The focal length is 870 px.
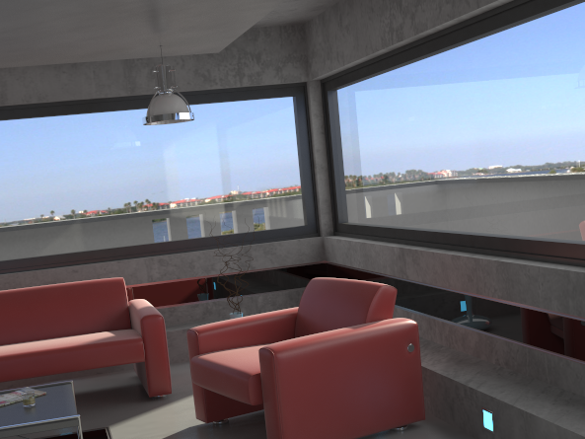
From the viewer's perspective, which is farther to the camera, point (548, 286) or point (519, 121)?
point (519, 121)

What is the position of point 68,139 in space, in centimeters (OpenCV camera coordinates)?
(-206, -74, 800)

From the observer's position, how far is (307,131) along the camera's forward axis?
28.2ft

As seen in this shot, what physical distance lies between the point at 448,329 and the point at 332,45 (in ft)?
9.48

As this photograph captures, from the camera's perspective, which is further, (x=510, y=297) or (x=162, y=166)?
(x=162, y=166)

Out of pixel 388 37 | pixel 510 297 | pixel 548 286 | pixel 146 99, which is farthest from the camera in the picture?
pixel 146 99

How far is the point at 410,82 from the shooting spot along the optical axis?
6767mm

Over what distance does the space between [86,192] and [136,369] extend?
5.99ft

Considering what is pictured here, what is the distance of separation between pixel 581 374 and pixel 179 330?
410cm

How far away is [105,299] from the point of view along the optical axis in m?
7.16

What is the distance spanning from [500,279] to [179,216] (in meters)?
3.78

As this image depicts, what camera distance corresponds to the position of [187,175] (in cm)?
833

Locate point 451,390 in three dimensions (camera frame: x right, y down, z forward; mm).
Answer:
(954, 1028, 5274)

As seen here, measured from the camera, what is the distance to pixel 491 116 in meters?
5.68

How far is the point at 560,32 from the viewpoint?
4.90 metres

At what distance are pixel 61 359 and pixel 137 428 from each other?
86 centimetres

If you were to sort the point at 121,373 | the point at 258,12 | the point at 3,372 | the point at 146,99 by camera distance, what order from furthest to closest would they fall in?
the point at 146,99 > the point at 121,373 > the point at 3,372 > the point at 258,12

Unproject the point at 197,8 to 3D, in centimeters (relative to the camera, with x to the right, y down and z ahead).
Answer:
(-57, -125, 529)

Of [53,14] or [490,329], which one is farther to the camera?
[490,329]

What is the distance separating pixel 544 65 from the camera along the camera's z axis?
5076 mm

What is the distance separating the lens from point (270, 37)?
330 inches

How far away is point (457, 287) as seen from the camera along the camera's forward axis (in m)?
5.93

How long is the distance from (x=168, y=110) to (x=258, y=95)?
218cm
